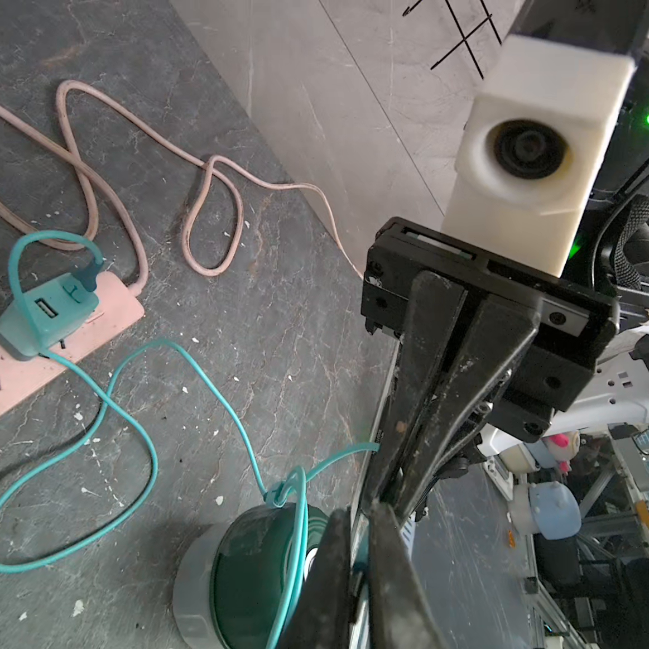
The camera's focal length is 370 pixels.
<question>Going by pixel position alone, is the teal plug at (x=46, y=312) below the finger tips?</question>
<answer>no</answer>
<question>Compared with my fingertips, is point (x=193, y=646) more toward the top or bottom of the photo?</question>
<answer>bottom</answer>
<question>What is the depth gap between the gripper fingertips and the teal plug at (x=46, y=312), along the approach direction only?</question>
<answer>around 13 centimetres</answer>
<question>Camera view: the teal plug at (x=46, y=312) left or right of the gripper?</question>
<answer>left</answer>
